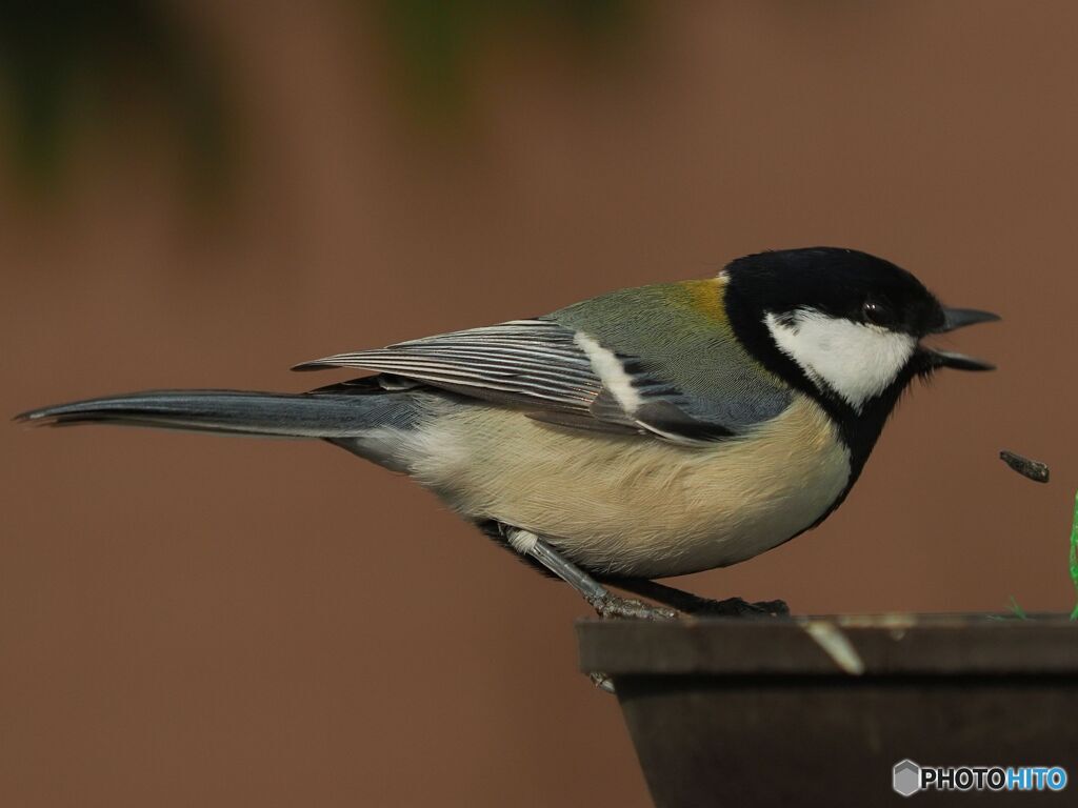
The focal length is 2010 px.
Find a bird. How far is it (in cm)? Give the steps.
Location: (620, 412)
Endpoints: (24, 420), (990, 367)
Apparent size = √((990 - 24)² + (420 - 367)²) = 967 px
Actual size ≈ 13.8 cm
Depth = focal length × actual size / apparent size = 2010 × 13.8 / 967 = 28.7 cm
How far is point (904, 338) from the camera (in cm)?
28.4
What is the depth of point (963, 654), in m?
0.195
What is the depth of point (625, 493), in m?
0.278
